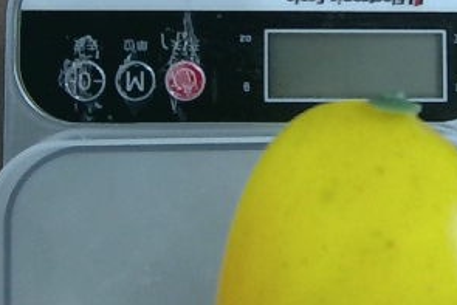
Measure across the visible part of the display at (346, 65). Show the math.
Actual span ≈ 5.3 cm
Endpoints: (265, 65), (445, 65)
Span in pixels = 445 − 265 = 180 px
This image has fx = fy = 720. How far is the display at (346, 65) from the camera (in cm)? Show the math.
Distance from the camera = focal length × actual span / span in pixels = 720 × 5.3 / 180 = 21.2 cm
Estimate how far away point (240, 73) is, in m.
0.209
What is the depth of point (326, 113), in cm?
15.1
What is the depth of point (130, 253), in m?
0.195
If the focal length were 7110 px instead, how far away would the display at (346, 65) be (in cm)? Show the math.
Distance from the camera = focal length × actual span / span in pixels = 7110 × 5.3 / 180 = 209.3 cm
